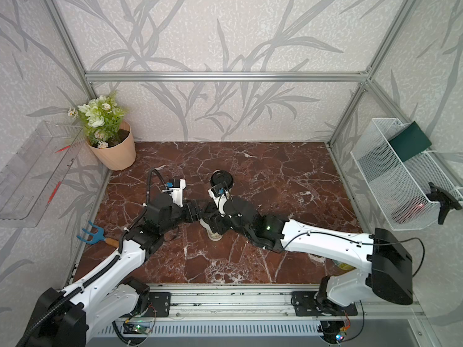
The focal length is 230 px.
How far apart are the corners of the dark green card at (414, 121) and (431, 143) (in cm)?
9.6
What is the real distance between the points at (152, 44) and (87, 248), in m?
0.829
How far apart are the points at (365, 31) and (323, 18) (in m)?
0.177
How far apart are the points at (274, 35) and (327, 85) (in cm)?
35.2
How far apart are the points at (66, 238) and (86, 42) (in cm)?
75.5
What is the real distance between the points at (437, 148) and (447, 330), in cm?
53.9
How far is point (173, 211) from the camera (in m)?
0.695
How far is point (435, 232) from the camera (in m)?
0.701
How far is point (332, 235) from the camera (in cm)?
48.8
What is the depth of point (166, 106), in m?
1.104
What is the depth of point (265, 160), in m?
1.164
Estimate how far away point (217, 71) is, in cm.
96.6
